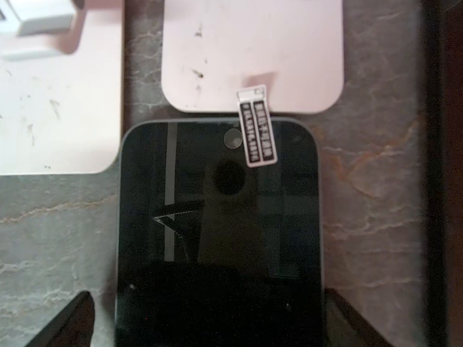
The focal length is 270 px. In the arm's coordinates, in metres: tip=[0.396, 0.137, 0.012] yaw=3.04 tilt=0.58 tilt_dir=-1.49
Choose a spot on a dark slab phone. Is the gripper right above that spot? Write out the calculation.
Dark slab phone: at (220, 332)
Where the gripper would land: (198, 308)
Offset right in the image ≈ 0.008 m
Offset up in the image ≈ -0.006 m
Image right, in the arm's axes = (cos(yaw), sin(yaw)) = (cos(3.04), sin(3.04)) = (-0.995, 0.101)
Image up, in the arm's axes = (-sin(yaw), cos(yaw)) = (-0.101, -0.995)
Move = offset right × image right + offset up × image up = 0.008 × (-0.995, 0.101) + (-0.006) × (-0.101, -0.995) = (-0.007, 0.007) m
New position = tip + move = (0.396, 0.137) + (-0.007, 0.007) = (0.389, 0.144) m
Length of the move = √((-0.007)² + 0.007²) = 0.010 m
Lined up (within 0.02 m)? 0.010 < 0.02, so yes
